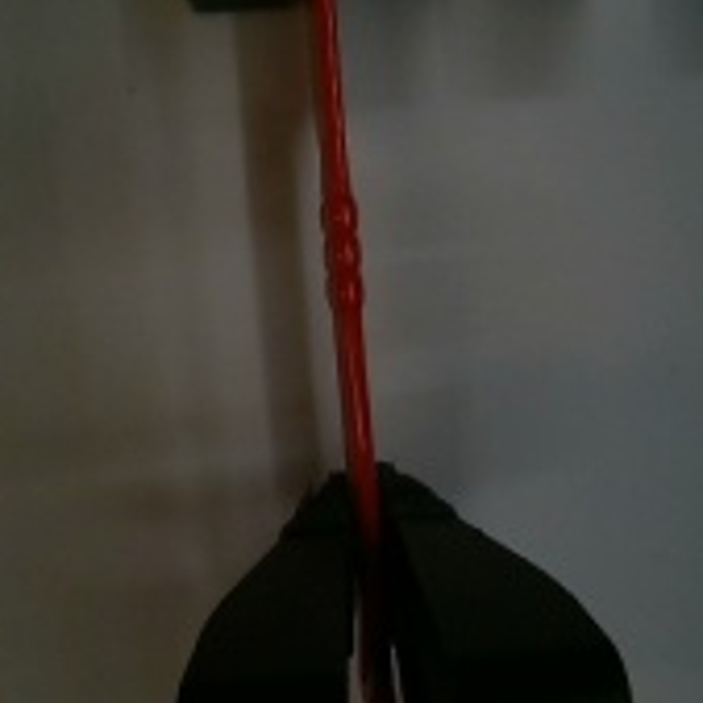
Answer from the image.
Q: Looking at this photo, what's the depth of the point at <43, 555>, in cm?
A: 16.8cm
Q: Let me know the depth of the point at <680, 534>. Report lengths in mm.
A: 180mm
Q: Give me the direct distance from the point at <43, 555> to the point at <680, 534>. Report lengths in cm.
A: 17.5cm
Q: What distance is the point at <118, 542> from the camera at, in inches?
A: 6.7in
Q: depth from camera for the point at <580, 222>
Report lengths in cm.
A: 16.9cm
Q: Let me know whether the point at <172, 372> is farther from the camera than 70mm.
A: yes
